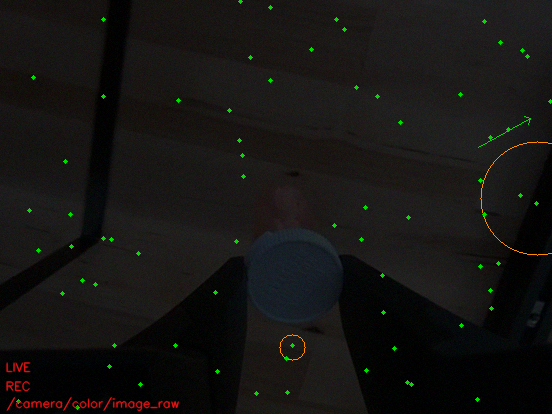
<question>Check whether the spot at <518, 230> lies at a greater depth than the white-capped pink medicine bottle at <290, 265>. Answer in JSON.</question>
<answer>{"value": true}</answer>
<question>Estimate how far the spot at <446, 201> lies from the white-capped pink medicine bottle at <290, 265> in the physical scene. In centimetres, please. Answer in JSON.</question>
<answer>{"value_cm": 13.4}</answer>
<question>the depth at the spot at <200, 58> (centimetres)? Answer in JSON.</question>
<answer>{"value_cm": 18.3}</answer>
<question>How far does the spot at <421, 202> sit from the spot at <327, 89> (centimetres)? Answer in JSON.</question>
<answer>{"value_cm": 7.8}</answer>
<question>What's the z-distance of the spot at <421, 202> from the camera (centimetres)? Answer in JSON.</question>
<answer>{"value_cm": 20.0}</answer>
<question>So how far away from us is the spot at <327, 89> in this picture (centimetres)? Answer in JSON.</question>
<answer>{"value_cm": 18.7}</answer>
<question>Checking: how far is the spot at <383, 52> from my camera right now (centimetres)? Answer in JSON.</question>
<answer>{"value_cm": 18.4}</answer>
